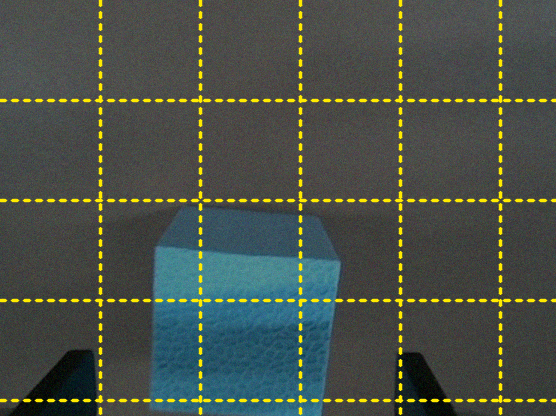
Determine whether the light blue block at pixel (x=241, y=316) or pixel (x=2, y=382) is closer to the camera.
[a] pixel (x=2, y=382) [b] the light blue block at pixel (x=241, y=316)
[b]
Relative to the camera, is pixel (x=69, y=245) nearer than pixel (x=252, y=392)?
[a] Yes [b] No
[b]
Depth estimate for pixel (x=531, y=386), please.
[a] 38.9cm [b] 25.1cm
[b]
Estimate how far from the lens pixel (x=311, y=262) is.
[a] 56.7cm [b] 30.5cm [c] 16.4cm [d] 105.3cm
[c]
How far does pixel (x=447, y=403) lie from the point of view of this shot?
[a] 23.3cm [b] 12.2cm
[b]
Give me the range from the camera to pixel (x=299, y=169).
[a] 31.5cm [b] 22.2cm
[b]
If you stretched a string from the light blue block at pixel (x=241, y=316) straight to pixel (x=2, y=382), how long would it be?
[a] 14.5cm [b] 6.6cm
[a]
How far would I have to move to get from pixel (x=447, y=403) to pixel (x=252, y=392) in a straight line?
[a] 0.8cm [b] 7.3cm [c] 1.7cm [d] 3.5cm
[b]
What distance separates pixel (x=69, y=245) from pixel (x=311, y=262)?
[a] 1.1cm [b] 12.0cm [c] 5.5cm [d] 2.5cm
[b]
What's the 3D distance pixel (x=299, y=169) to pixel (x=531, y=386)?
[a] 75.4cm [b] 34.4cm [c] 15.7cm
[c]
